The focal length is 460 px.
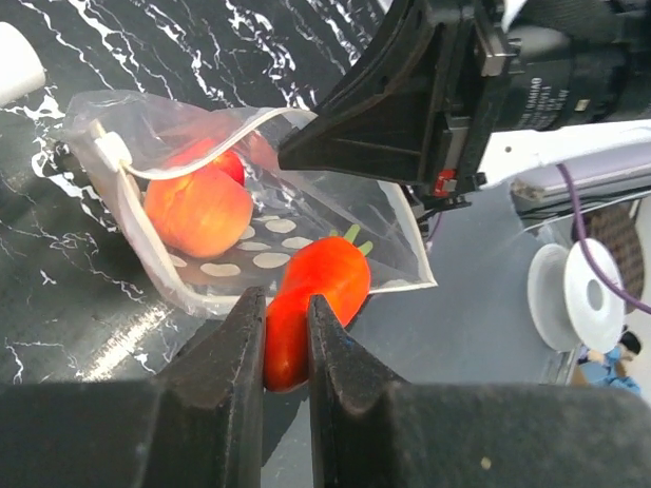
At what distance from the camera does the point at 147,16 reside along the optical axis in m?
0.456

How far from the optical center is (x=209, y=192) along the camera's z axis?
1.058 ft

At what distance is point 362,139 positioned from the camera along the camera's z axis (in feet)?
0.787

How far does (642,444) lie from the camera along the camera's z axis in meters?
0.032

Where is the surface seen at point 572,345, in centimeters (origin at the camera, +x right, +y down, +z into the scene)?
(46.3, 19.1, 88.6)

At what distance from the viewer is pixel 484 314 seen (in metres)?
0.746

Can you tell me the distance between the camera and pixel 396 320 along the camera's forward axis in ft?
2.029

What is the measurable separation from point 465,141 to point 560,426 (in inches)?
7.76

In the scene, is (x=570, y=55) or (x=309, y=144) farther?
(x=309, y=144)

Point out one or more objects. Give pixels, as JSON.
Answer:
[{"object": "carrot", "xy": [319, 282]}]

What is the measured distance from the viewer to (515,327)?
796 millimetres

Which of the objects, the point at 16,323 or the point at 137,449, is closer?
the point at 137,449

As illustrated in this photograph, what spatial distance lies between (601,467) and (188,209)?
1.028 feet

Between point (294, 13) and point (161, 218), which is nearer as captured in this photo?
point (161, 218)

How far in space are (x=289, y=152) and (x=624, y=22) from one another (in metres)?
0.159

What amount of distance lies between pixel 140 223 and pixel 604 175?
0.776 m

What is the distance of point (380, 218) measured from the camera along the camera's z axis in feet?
1.041

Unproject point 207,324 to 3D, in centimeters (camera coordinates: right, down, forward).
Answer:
(-11.9, 8.1, 45.1)
